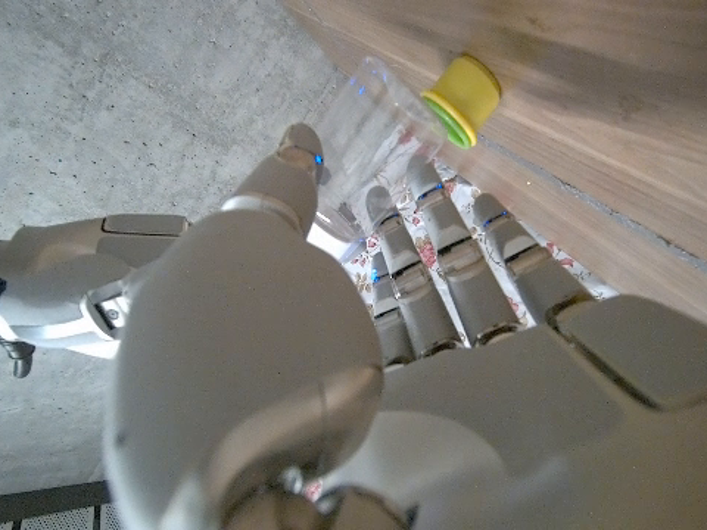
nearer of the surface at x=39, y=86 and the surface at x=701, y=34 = surface at x=701, y=34
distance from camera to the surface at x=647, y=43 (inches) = 4
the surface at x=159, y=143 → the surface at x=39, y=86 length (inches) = 7
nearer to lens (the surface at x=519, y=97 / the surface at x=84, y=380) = surface at x=519, y=97
